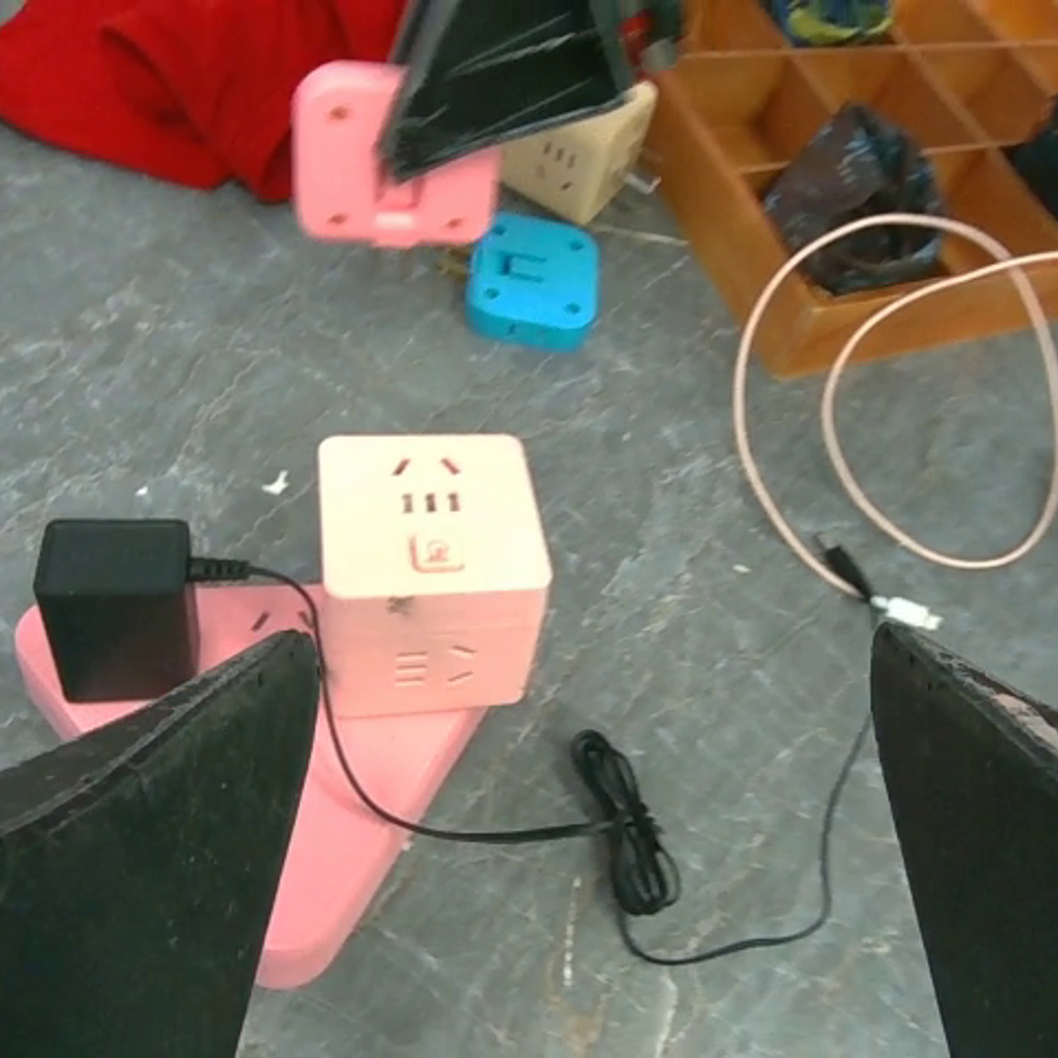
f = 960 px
Question: Of the two objects the adapter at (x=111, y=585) and the socket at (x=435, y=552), which is shorter lengthwise in real life?
Answer: adapter

Question: Would a person carrying the socket over to the adapter have to move it toward the right or the left side of the photo?
Answer: left

